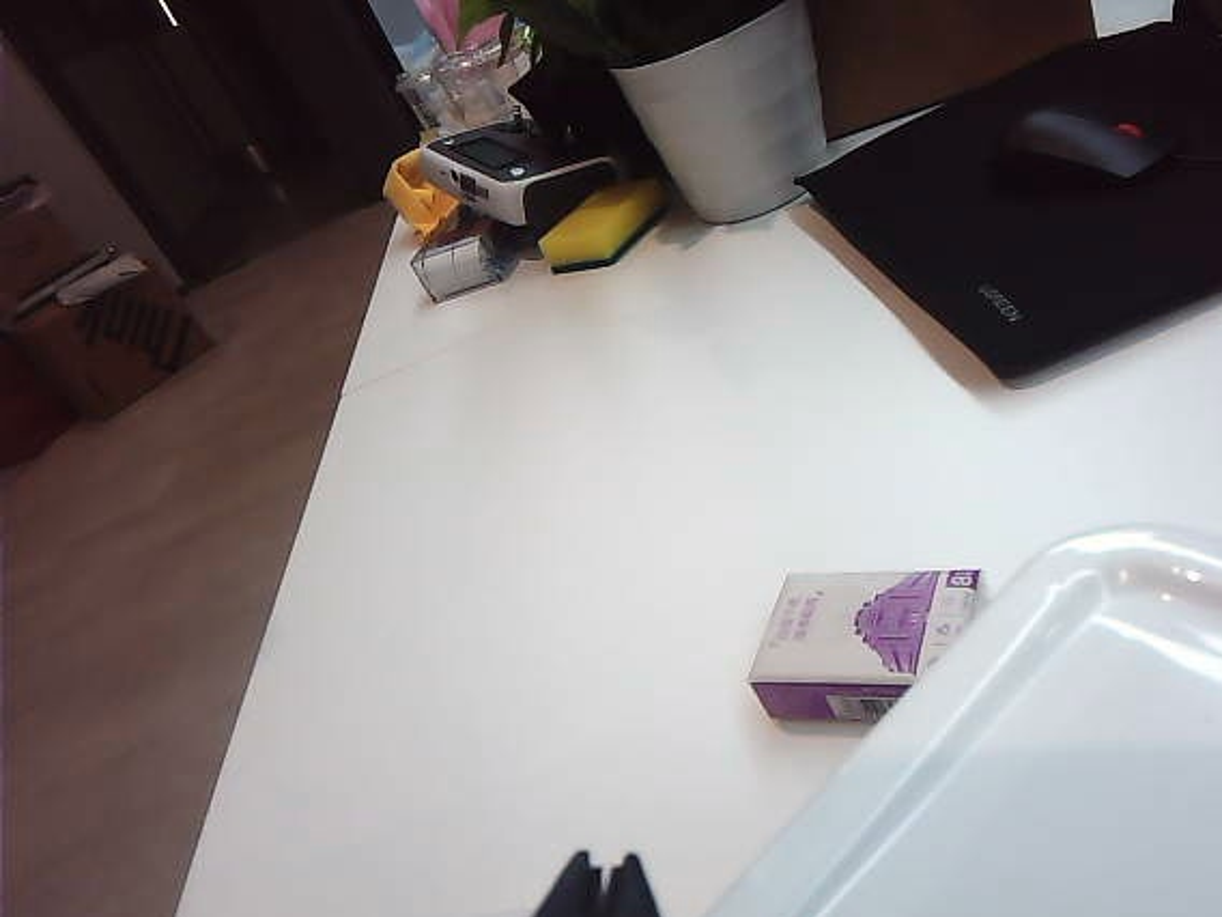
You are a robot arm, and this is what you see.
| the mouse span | 0.093 m |
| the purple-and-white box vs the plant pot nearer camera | The purple-and-white box |
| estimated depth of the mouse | 0.545 m |
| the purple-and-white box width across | 0.068 m |
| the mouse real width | 0.037 m |
